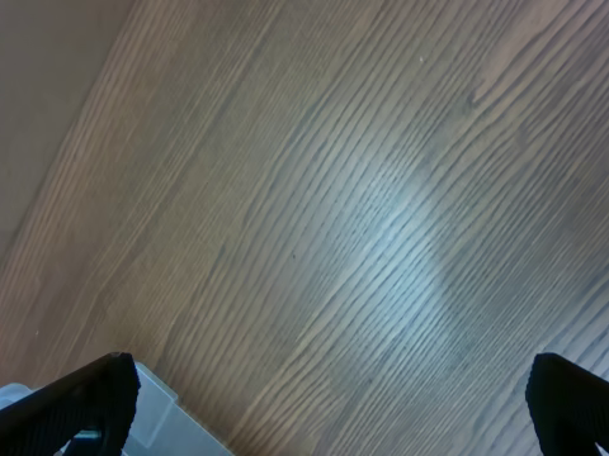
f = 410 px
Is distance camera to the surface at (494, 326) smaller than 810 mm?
yes

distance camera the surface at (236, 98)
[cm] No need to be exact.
42 cm

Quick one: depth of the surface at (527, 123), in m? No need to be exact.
0.32 m

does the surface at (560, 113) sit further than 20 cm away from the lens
yes

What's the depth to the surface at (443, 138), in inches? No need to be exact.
14 in

